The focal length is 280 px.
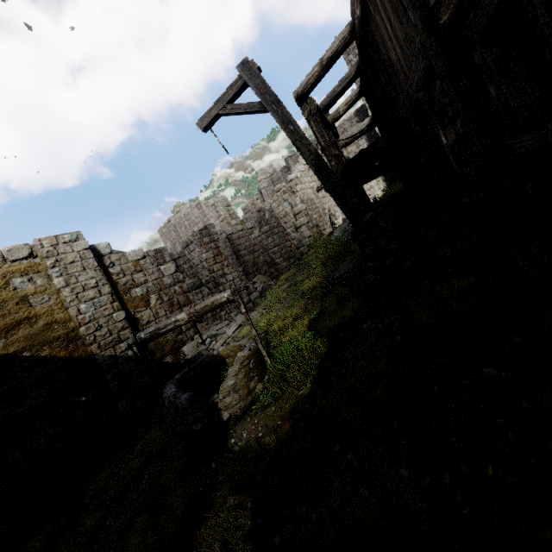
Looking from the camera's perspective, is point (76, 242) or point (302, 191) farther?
point (302, 191)

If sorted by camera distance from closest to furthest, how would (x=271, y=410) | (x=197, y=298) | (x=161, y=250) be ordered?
(x=271, y=410) → (x=197, y=298) → (x=161, y=250)

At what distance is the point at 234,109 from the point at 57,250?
292 inches

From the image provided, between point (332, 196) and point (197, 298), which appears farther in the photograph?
point (197, 298)

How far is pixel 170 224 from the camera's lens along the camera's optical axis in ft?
105

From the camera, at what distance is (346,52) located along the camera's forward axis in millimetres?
19188

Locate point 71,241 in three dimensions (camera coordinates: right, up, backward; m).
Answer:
(-6.71, 1.14, -9.05)

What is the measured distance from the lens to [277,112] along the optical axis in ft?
16.3

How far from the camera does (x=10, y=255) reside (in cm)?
816

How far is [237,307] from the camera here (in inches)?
505

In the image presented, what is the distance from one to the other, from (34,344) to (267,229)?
36.6 ft

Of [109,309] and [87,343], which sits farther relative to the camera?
[109,309]

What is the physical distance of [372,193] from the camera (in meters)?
22.3

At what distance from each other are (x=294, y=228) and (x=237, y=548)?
797 inches

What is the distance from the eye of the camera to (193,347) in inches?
428

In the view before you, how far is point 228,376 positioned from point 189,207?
2684 centimetres

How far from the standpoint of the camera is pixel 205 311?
5.40m

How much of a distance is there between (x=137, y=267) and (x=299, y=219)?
11616mm

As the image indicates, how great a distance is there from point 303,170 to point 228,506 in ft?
69.3

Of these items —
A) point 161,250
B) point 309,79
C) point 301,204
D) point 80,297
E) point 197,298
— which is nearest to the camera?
point 309,79

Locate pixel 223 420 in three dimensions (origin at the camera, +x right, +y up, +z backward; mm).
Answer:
(-846, -2341, -4473)

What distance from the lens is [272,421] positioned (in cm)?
376

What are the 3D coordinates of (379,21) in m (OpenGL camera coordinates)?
(2.15, 5.26, -5.72)
